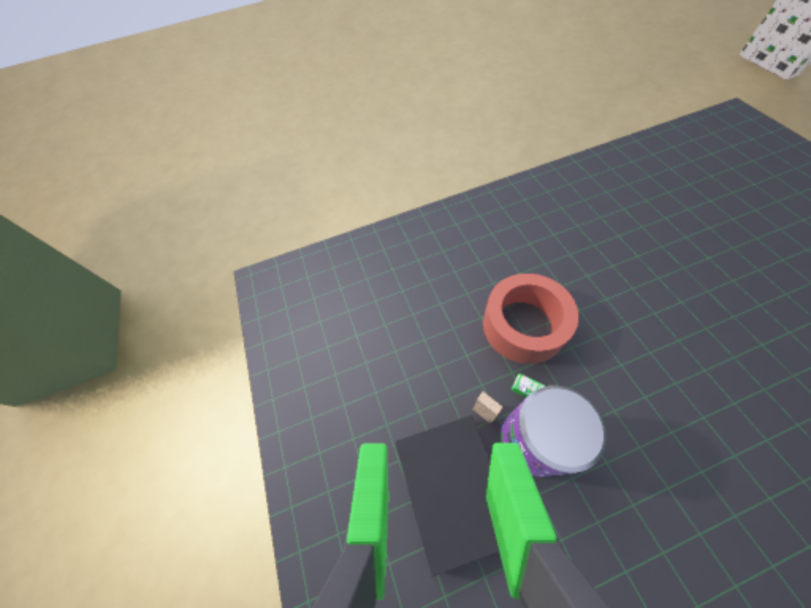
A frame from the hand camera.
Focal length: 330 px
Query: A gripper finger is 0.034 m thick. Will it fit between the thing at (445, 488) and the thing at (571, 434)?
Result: no
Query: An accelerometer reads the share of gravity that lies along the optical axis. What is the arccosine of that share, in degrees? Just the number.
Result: 30
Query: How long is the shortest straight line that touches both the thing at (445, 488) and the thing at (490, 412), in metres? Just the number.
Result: 0.012
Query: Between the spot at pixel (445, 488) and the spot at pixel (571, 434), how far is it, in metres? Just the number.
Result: 0.140
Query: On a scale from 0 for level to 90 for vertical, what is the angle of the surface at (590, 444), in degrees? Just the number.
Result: 0
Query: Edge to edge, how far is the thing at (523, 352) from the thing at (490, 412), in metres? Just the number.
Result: 0.073
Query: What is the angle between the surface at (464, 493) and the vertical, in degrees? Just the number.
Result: 90
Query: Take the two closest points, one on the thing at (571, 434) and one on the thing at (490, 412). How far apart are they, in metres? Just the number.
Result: 0.011
